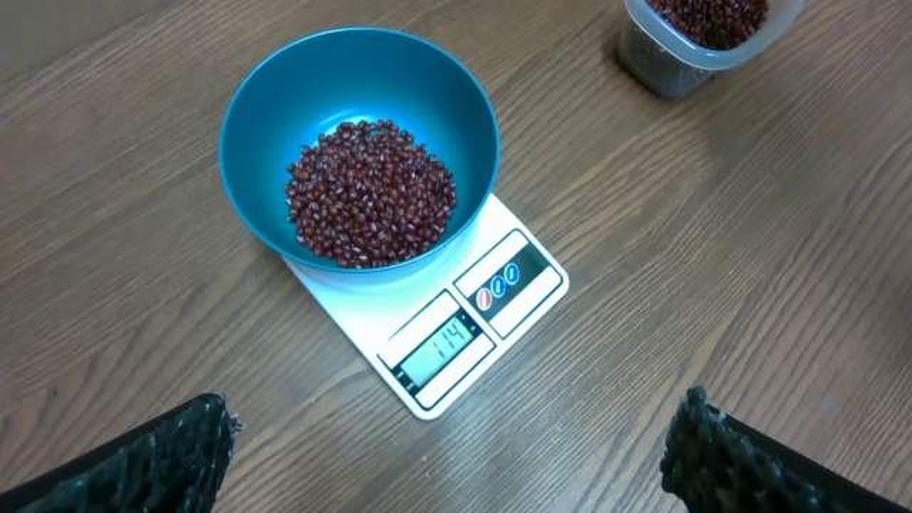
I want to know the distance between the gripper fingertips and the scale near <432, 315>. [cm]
23.5 cm
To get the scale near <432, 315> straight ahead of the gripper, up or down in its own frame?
down
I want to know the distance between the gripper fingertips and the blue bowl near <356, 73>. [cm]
29.3 cm
